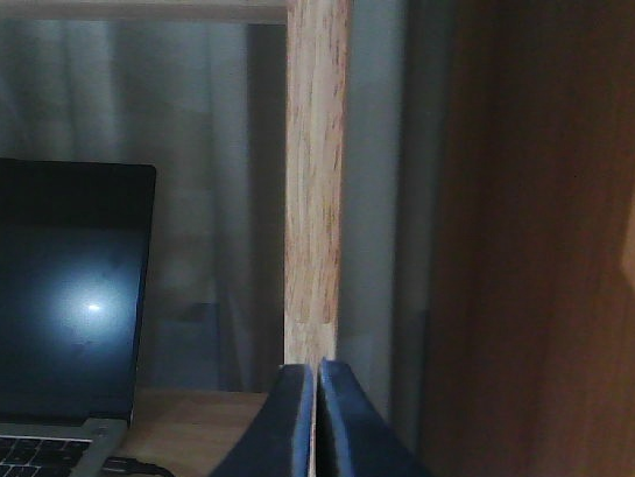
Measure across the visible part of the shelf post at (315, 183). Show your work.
Physical size ≈ 2.0 cm
Edges: (286, 182), (341, 184)
Apparent size = √((341 − 286)² + (184 − 182)²) = 55 px
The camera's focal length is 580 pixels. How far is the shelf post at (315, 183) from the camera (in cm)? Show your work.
Depth = focal length × physical size ÷ apparent size = 580 × 2.0 ÷ 55 = 21.1 cm
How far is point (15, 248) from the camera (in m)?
0.50
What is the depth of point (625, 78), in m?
0.31
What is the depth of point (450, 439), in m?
0.63
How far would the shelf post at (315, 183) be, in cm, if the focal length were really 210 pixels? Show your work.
Depth = focal length × physical size ÷ apparent size = 210 × 2.0 ÷ 55 = 7.6 cm
